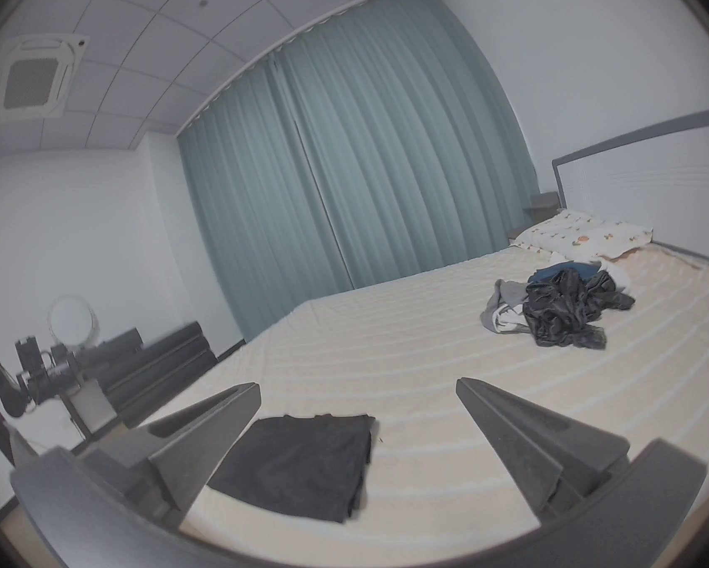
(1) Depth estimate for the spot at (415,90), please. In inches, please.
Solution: 49.4 in.
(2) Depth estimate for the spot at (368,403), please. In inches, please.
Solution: 18.0 in.
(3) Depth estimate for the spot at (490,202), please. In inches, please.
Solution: 54.5 in.
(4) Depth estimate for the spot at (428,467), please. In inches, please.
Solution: 10.5 in.
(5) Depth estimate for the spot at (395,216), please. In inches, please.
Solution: 63.2 in.
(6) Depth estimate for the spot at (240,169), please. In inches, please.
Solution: 72.3 in.
